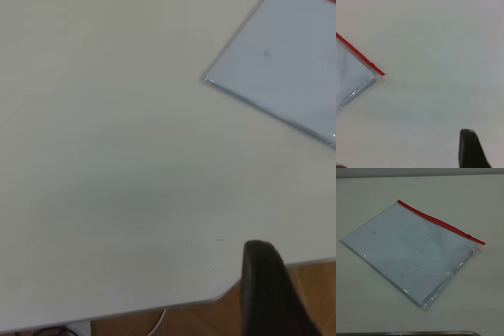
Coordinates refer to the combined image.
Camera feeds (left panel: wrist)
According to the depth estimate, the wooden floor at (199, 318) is 1.20 m from the camera.
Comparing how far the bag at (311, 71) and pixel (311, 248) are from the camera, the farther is the bag at (311, 71).
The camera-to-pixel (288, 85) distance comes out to 0.56 m.
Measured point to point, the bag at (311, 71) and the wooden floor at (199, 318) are 0.84 m apart.
